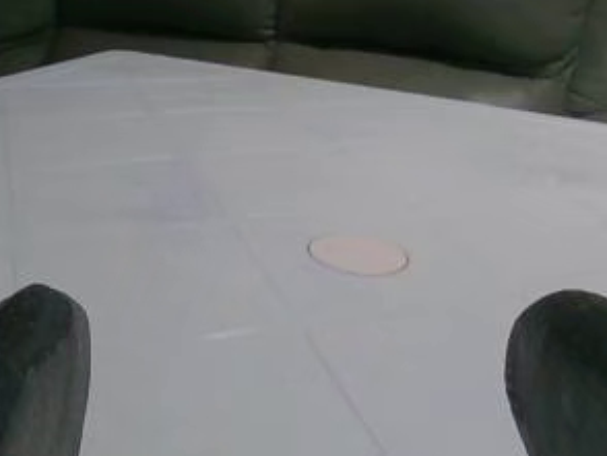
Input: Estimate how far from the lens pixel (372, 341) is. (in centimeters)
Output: I'd estimate 33.4 centimeters.
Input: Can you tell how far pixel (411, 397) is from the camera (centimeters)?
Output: Roughly 29.7 centimeters from the viewpoint.
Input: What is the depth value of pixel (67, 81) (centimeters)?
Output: Around 73.0 centimeters.
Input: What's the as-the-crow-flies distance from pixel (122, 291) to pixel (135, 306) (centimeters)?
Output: I'd say 1.5 centimeters.
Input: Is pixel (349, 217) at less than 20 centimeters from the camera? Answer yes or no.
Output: no
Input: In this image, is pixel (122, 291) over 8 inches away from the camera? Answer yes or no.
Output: yes
